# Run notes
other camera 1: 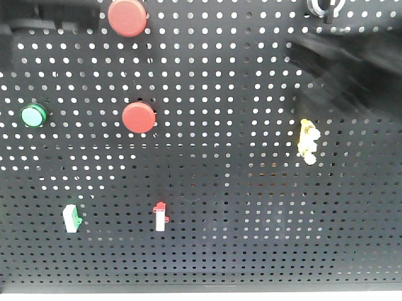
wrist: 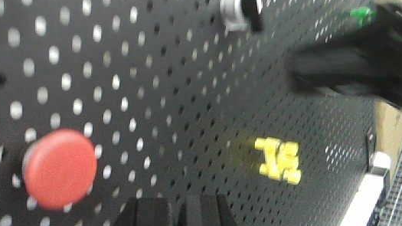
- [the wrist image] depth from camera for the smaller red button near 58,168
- approx. 0.197 m
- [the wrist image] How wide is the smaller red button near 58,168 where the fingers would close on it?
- approx. 0.040 m
